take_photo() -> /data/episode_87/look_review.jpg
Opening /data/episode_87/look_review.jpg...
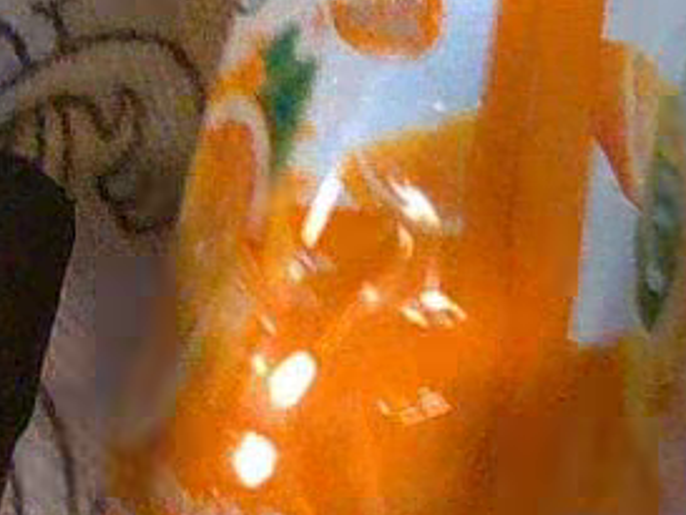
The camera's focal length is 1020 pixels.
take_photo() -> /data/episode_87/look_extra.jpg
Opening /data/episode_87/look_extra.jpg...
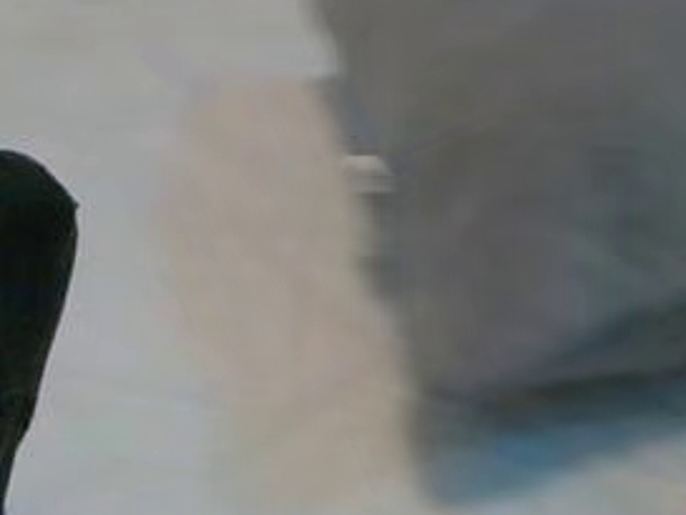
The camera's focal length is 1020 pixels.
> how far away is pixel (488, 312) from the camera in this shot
11.6 in
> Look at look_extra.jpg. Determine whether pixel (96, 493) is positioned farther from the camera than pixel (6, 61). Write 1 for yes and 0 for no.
0
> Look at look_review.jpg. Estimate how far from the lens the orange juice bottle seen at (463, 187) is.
3.3 in
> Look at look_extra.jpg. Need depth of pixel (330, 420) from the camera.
13.8 in
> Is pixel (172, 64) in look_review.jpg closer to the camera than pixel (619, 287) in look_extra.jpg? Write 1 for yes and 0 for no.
1
